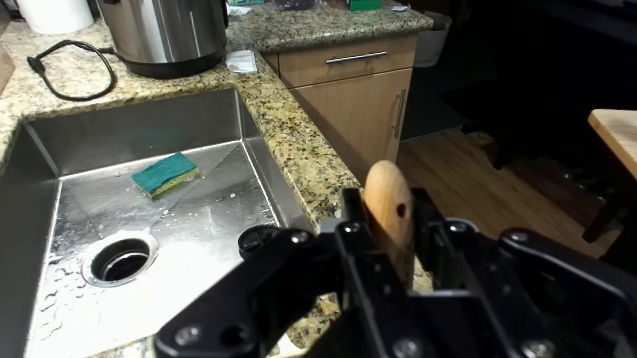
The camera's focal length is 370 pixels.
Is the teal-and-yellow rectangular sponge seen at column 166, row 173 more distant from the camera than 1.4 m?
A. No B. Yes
A

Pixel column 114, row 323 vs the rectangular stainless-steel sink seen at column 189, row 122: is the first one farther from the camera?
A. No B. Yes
A

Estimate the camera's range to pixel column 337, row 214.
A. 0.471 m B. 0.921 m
A

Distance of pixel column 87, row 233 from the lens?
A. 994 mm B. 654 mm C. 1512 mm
B

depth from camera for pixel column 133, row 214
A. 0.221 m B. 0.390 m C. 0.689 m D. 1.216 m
C

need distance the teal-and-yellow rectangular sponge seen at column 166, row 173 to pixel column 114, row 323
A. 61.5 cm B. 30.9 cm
B

